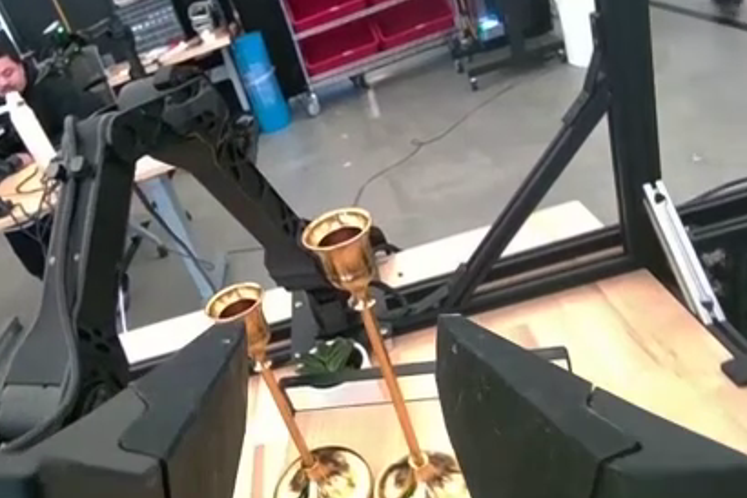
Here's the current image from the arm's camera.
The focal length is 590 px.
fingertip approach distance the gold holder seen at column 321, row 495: 195 mm
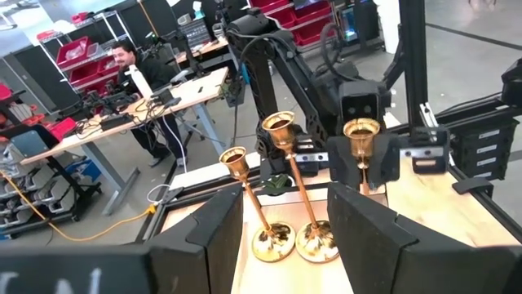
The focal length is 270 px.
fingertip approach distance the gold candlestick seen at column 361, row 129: 151 mm
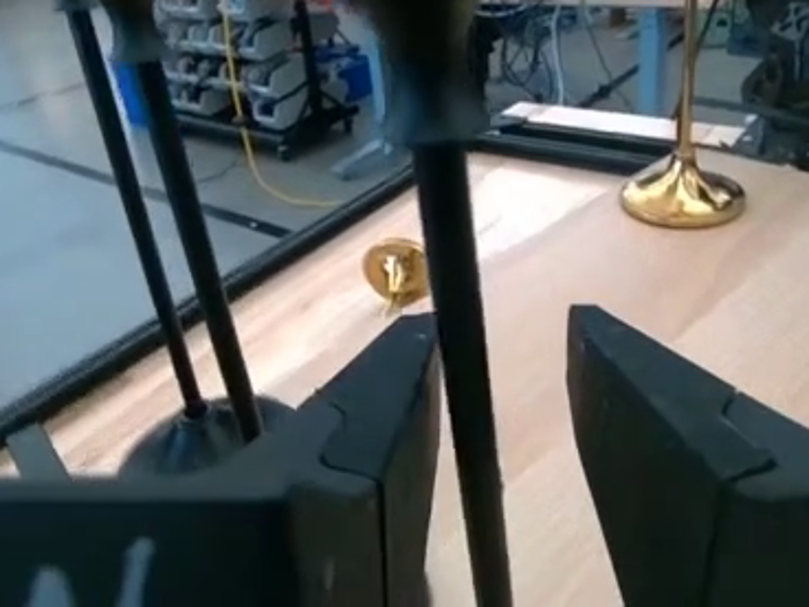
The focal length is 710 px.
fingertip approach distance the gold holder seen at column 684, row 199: 270 mm
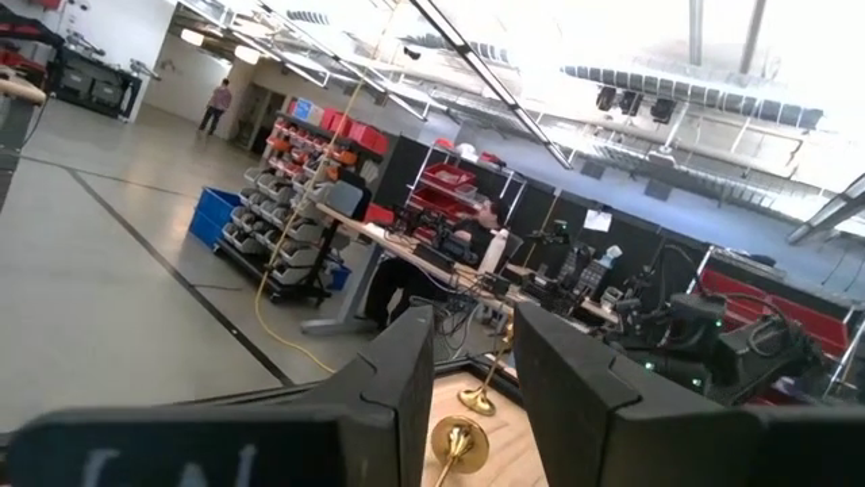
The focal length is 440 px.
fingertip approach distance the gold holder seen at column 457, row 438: 292 mm
